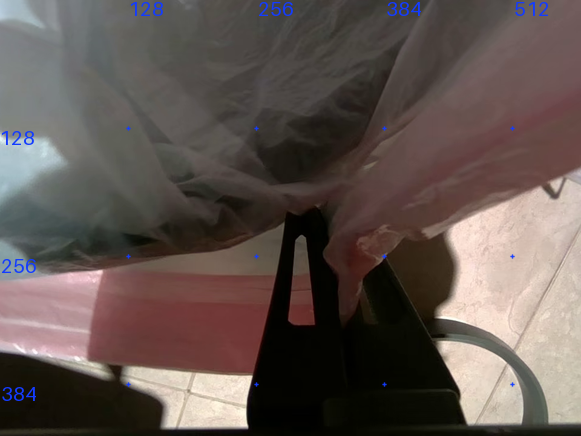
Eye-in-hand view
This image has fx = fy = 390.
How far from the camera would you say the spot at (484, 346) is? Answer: 0.384 m
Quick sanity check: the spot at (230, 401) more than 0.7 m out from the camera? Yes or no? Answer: no
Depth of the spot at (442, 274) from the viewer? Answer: 0.365 m
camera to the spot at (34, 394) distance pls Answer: 0.381 m
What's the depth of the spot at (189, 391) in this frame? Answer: 0.386 m
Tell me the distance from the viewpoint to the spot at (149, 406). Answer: 0.389 m
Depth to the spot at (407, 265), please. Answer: 0.365 m
